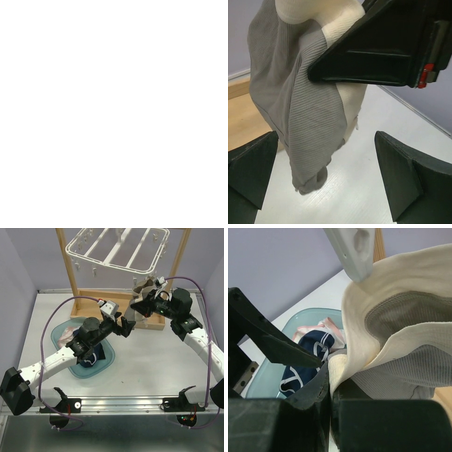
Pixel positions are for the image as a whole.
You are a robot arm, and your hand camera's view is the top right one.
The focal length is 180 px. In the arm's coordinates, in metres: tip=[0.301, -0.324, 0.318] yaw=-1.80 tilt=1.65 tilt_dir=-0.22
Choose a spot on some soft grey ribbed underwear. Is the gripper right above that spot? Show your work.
Soft grey ribbed underwear: at (299, 102)
Spot straight below the gripper: (325, 138)
Error right in the image ~ -0.025 m
Error up in the image ~ 0.018 m
Image right, in the arm's axes = (cos(yaw), sin(yaw)) = (cos(-1.80), sin(-1.80)) = (-0.227, -0.974)
Image up, in the arm's axes = (-sin(yaw), cos(yaw)) = (0.974, -0.227)
Move = error right * image right + error up * image up = -0.025 * (-0.227, -0.974) + 0.018 * (0.974, -0.227) = (0.023, 0.020) m
Goal = tip + move = (0.301, -0.324) + (0.023, 0.020) = (0.324, -0.304) m
Distance to move = sqrt(0.023**2 + 0.020**2) = 0.030 m
Lined up (within 0.02 m)? 0.030 >= 0.02, so no
